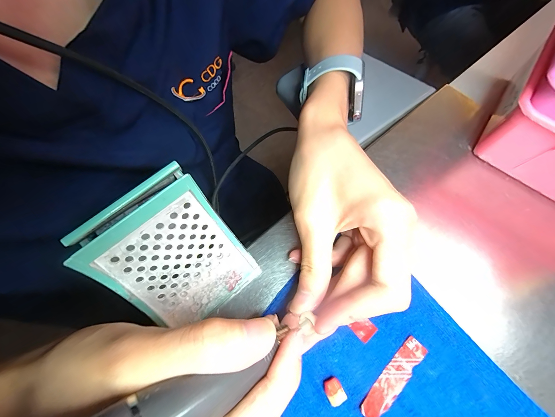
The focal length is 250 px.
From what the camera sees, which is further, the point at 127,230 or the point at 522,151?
the point at 522,151

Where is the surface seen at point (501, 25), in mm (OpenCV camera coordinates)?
(685, -557, 772)

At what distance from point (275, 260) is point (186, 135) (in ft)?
0.56

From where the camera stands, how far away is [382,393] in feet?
0.53

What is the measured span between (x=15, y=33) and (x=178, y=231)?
0.13 meters

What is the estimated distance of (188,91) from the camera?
24.9cm

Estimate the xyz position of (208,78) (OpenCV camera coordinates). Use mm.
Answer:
(-69, -128, 250)

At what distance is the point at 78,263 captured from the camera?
0.12 metres

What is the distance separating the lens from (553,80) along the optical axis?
162mm

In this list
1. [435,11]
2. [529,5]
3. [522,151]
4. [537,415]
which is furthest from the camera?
[435,11]

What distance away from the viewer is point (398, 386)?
16.5 centimetres

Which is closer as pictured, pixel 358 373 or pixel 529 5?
pixel 358 373

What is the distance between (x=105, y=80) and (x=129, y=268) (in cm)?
13.6

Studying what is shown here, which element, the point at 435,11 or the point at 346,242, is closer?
the point at 346,242

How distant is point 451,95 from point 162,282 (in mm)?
323

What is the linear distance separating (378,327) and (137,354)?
0.15 metres

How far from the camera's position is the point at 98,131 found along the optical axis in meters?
0.20

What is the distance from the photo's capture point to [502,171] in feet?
0.76

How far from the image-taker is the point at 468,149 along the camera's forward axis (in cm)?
24.3

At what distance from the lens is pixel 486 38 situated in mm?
838

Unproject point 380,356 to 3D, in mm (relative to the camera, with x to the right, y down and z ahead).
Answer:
(70, 100, 171)

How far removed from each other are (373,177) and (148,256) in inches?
5.64

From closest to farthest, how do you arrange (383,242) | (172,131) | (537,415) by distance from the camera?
(383,242), (537,415), (172,131)
